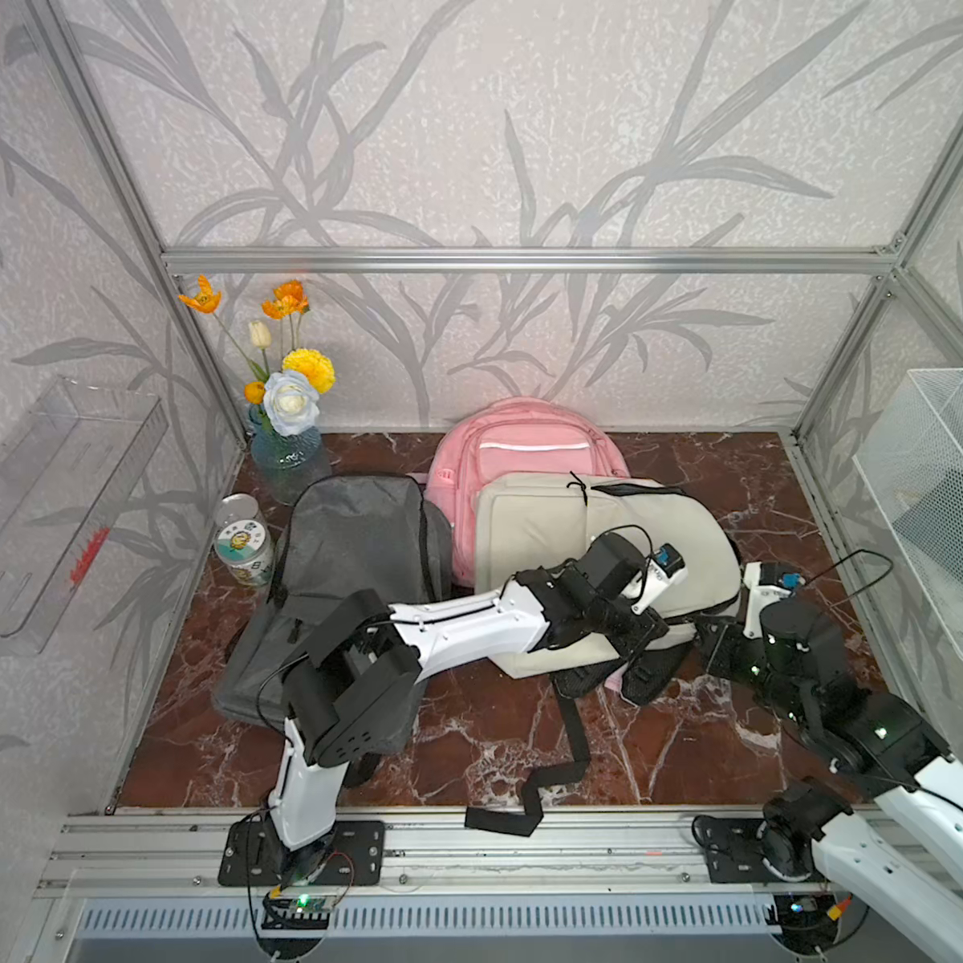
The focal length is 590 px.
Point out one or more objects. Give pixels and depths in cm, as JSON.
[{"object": "artificial flower bouquet", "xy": [288, 387], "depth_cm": 82.0}, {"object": "blue glass vase", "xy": [273, 449], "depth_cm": 103.5}]
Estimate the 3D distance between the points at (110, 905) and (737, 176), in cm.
128.9
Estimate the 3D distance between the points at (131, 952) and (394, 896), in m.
0.31
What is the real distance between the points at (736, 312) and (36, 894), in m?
1.33
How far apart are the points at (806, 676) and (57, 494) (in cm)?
90.8
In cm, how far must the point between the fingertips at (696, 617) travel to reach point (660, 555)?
10.7
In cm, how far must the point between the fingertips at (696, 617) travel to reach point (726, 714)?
20.6
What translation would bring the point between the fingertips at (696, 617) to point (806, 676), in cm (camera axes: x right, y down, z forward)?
3.1, 0.7, -21.4
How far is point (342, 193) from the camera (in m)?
0.90
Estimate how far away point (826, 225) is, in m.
0.94
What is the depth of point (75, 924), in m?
0.71
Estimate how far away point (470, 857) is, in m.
0.76
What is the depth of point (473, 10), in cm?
73.4
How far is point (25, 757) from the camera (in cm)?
71.5
